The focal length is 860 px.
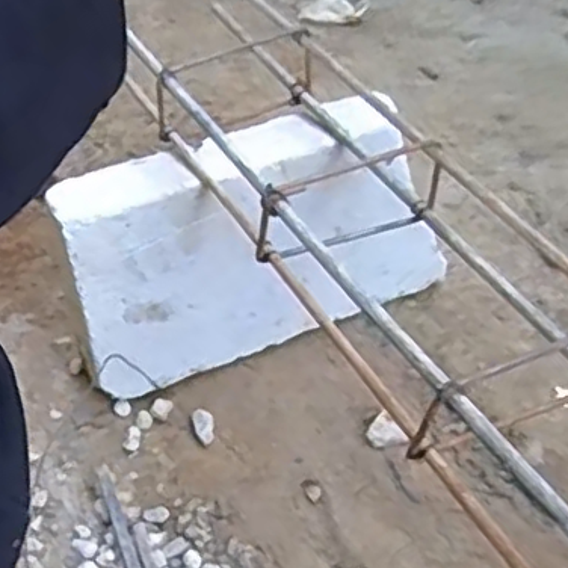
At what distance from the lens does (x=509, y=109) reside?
3.691 feet

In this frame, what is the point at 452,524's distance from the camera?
0.711m

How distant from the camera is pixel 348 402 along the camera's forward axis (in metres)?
0.793

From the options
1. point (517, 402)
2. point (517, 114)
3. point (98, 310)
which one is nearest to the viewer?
point (98, 310)

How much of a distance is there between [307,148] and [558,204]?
1.317 feet

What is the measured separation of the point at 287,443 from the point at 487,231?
35.9cm

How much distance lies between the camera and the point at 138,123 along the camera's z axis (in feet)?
3.847

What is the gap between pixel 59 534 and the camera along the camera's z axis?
0.671m

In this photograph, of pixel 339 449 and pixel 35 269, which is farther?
pixel 35 269

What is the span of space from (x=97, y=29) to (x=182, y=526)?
0.459 m

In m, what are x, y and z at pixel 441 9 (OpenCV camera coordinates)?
(0.240, -0.419, 1.328)

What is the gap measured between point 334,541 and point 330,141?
1.080ft

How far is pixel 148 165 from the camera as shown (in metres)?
0.717

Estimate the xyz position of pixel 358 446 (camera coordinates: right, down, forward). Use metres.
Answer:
(0.065, 0.143, 0.760)

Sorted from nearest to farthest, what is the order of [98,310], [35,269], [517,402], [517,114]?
[98,310] → [517,402] → [35,269] → [517,114]

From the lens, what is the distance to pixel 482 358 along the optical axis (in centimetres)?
80.5

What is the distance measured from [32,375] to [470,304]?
1.460 ft

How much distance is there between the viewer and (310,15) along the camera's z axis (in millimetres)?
1322

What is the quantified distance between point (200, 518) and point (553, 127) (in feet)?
2.272

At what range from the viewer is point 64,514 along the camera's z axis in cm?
68.9

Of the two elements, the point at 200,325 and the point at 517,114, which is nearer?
the point at 200,325

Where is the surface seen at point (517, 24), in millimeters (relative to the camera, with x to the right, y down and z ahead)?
(339, -378, 1276)

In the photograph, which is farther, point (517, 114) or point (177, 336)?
point (517, 114)
